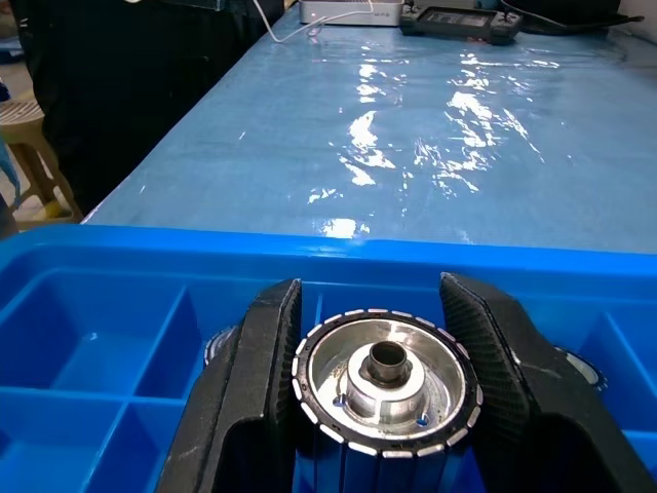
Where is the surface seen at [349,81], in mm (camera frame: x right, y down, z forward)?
(33, -203, 496)

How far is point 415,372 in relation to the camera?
0.072 metres

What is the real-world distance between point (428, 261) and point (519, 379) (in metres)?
0.083

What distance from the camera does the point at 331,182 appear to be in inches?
11.88

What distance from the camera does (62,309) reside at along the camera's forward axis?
16.4 centimetres

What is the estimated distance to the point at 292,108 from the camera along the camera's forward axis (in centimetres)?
42.6

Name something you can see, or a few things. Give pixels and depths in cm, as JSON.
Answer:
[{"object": "metal roller", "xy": [386, 382], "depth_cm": 7.1}]

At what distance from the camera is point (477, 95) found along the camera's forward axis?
1.521 feet

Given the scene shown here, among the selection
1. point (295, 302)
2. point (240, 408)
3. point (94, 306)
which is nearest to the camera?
point (240, 408)

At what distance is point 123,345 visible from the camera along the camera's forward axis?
0.172 m

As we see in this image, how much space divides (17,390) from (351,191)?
8.60 inches

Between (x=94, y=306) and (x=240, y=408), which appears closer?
(x=240, y=408)

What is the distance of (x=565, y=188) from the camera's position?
0.298m

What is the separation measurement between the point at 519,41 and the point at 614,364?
71.1 centimetres

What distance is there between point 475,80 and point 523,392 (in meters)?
0.528

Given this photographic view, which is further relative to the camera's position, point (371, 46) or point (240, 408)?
point (371, 46)

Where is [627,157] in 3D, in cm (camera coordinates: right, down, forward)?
(26.1, -7.6, 34.1)

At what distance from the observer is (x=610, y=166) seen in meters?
0.327
